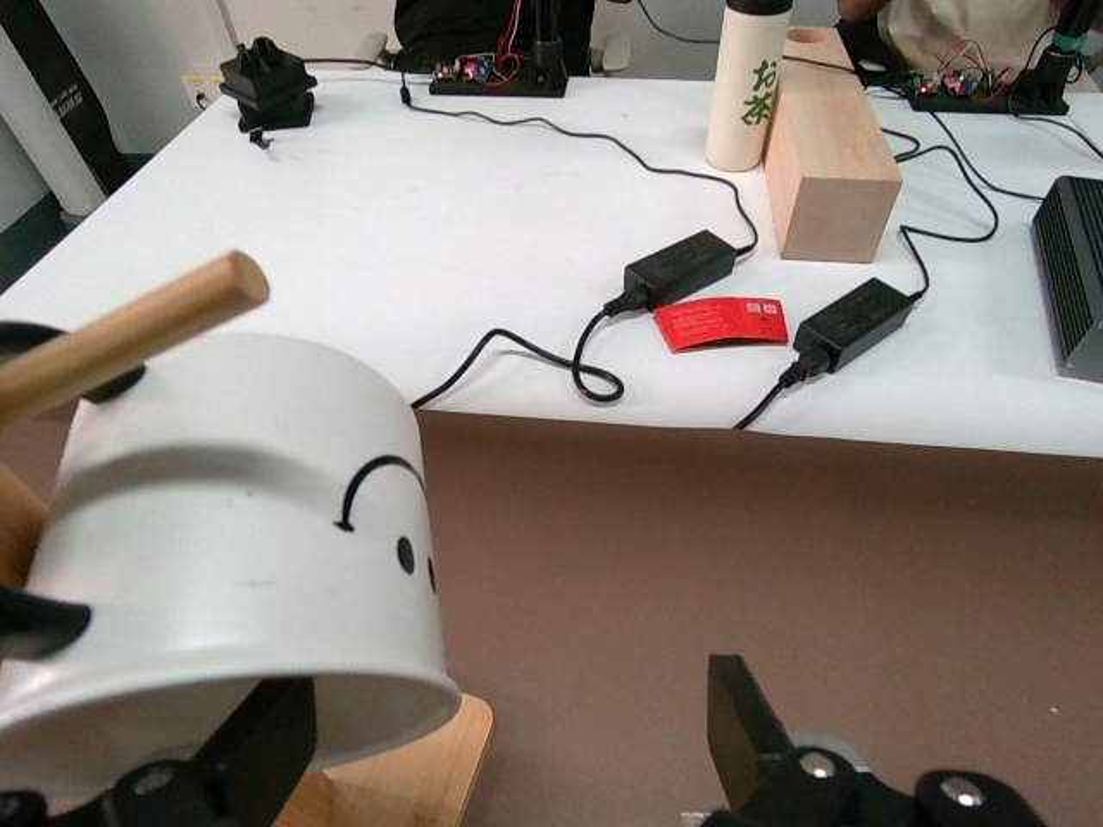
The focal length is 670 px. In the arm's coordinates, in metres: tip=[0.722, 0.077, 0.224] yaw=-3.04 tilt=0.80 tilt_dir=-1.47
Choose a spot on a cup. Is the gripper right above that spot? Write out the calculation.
Cup: at (226, 536)
Spot straight below the gripper: below the picture
Error right in the picture ≈ -0.053 m
Error up in the picture ≈ 0.007 m
Picture right, in the arm's axes = (cos(yaw), sin(yaw)) = (cos(-3.04), sin(-3.04)) = (-0.995, -0.101)
Picture up, in the arm's axes = (-sin(yaw), cos(yaw)) = (0.101, -0.995)
Move = error right × picture right + error up × picture up = -0.053 × (-0.995, -0.101) + 0.007 × (0.101, -0.995) = (0.053, -0.002) m
Target = tip + move = (0.722, 0.077) + (0.053, -0.002) = (0.775, 0.075) m
Distance to move = √(0.053² + (-0.002)²) = 0.053 m
Lined up (within 0.02 m)? 0.053 ≥ 0.02, so no
